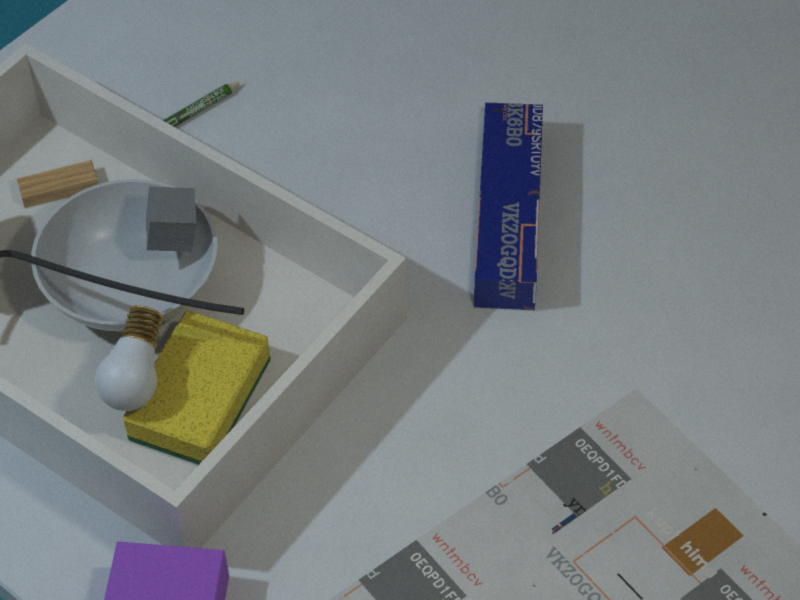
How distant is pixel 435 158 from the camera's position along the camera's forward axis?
1.540 metres

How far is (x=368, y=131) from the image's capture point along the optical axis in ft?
5.114

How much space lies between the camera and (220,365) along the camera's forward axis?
54.30 inches

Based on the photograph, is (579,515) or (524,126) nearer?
(579,515)

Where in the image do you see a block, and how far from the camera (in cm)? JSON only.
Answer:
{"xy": [56, 183], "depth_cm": 150.8}

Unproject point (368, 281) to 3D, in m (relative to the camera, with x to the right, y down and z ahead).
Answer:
(-0.024, -0.014, 1.422)

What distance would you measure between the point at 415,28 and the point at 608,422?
43.1 cm

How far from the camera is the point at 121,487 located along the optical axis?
1.299 m

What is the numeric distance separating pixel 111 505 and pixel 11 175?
1.095 ft

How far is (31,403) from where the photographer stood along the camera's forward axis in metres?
1.311

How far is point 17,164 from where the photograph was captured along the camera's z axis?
1.539 meters

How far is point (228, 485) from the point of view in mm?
1313

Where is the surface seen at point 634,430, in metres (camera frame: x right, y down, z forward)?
(0.171, 0.095, 1.378)

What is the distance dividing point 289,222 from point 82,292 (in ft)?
0.558

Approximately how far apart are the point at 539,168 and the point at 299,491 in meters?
0.329

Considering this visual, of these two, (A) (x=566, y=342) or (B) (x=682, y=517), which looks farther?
(A) (x=566, y=342)

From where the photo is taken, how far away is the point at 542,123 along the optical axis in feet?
5.120

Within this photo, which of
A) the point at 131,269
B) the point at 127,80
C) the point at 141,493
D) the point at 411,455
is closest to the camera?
the point at 141,493

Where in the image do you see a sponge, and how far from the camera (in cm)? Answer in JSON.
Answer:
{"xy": [199, 387], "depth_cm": 136.8}
